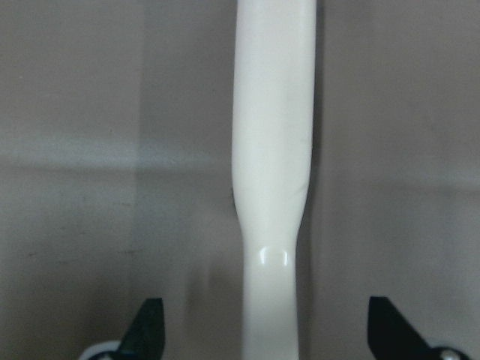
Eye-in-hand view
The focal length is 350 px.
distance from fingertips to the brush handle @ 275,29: 12.9 centimeters
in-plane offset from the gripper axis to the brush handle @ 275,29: right 0.3 centimeters, then up 12.8 centimeters
